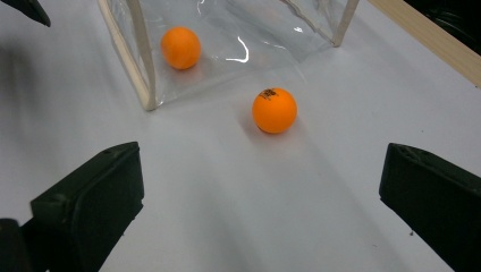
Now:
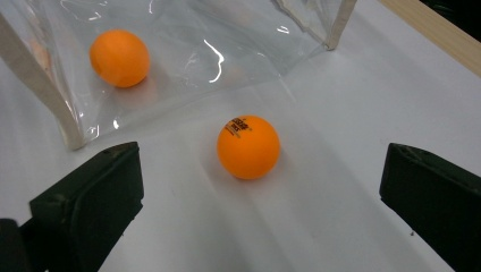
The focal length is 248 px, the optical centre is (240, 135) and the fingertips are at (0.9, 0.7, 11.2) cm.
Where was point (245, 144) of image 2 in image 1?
[273, 106]
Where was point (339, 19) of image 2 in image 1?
[343, 22]
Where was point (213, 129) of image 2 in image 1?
[248, 99]
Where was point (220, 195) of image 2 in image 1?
[253, 144]
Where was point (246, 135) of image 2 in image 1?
[275, 99]
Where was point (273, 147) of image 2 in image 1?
[293, 109]
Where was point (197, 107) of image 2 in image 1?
[235, 84]
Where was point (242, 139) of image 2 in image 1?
[271, 102]
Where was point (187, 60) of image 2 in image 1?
[227, 50]
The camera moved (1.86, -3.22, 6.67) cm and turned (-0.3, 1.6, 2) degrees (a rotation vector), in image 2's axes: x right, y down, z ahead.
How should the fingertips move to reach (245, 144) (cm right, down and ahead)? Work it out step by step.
Same point in image 1: (273, 106)
Lens distortion: small
Without the rotation = (273, 106) rotated by (0.3, -1.6, -2) degrees = (265, 104)
Shift in y = 104 − 144 = -40 px
Pixels from centre = 104 − 135 = -31 px
Depth = (focal length × move down − pixels from centre × move ahead) ÷ shift = (248 × (-3.22) − (-31) × 6.67) ÷ (-40) = (-798.56 − (-206.77)) ÷ (-40) = -591.79 ÷ (-40) = 14.8 cm
Right of the camera = (x − centre x) × depth ÷ focal length = (245 − 240) × 14.8 ÷ 248 = 0.3 cm
Down from the camera = (y − centre y) × depth ÷ focal length = (144 − 135) × 14.8 ÷ 248 = 0.5 cm
From the fingertips = (right, down, depth) − fingertips = (0.3, 0.5, 14.8) − (0.9, 0.7, 11.2) = (-0.6, -0.2, 3.6) cm
Would the fingertips close on that exact spot? no
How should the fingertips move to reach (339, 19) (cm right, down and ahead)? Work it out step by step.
Same point in image 1: (343, 22)
Lens distortion: small
Without the rotation = (343, 22) rotated by (0.3, -1.6, -2) degrees = (331, 18)
Shift in x = 331 − 339 = -8 px, too small to triangulate
Estimated depth ≈ 20.8 cm
Right of the camera ≈ 8.5 cm
Down from the camera ≈ -9.8 cm
From the fingertips = (right, down, depth) − fingertips = (8.5, -9.8, 20.8) − (0.9, 0.7, 11.2) = (7.6, -10.5, 9.6) cm
Would the fingertips close on that exact spot? no
